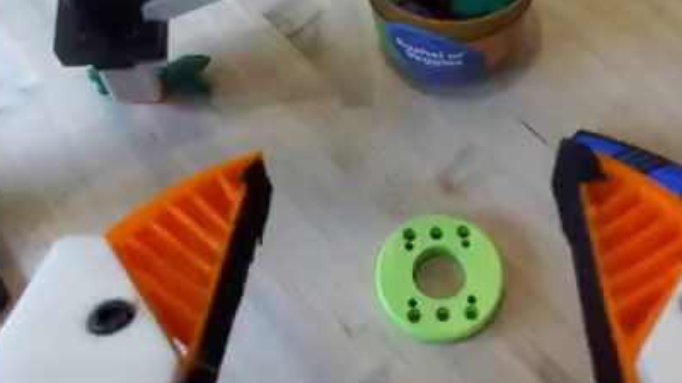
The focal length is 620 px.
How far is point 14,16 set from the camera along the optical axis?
0.616 metres

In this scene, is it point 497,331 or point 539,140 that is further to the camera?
point 539,140

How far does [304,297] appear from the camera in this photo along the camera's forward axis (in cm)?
45.8

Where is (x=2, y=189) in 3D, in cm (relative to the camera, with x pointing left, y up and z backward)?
(27.2, 0.2, -52.9)

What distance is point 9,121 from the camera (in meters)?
0.559

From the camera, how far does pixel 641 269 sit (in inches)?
4.98

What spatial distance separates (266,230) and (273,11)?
22.5 centimetres

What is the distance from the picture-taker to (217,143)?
52.5 centimetres

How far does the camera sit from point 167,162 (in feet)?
1.712

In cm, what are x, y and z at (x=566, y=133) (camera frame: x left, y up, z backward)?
(-18.5, 4.7, -49.4)

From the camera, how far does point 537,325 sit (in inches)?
16.90

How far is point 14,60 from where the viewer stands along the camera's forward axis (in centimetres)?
59.0

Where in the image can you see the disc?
[437, 274]

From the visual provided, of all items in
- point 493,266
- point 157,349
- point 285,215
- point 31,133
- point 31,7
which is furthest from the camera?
point 31,7

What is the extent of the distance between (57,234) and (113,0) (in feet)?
0.670

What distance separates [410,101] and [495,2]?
12.0 cm

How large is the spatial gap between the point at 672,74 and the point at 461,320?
29.1 centimetres

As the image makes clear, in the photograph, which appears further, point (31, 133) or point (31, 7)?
point (31, 7)
